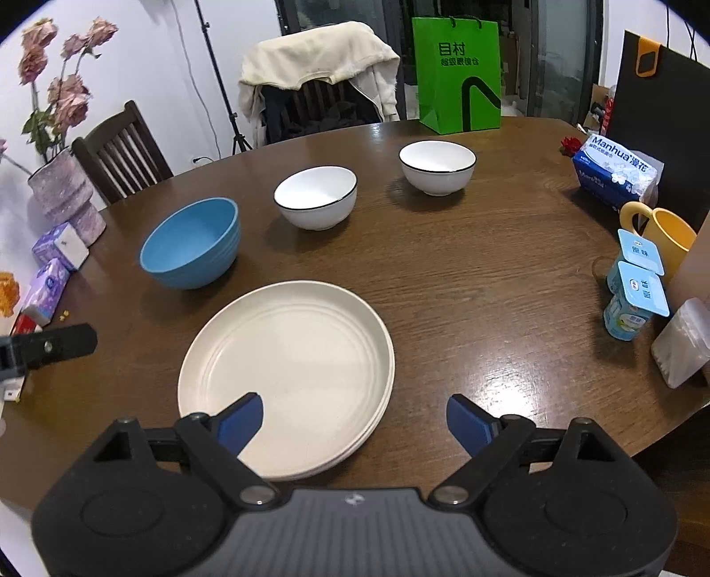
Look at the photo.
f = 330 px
depth from camera for the surface at [436, 294]
Answer: Its depth is about 14.5in.
I want to know how far the surface at [520, 281] is from the surface at [613, 346].
Answer: Close to 5.6in.
What's the distance to the surface at [127, 230] from the camera position?
Answer: Depth: 23.5in.
Tell me if the surface at [338, 434] is farther away than the surface at [520, 281]. Write 1 for yes and 0 for no.
Answer: 0
Ranking the surface at [325, 96] and the surface at [613, 346] by distance from the camera, which comes out farther?
Answer: The surface at [325, 96] sits farther back.
Can you tell how far the surface at [185, 486] is from the camera?
Answer: 2.1in from the camera.
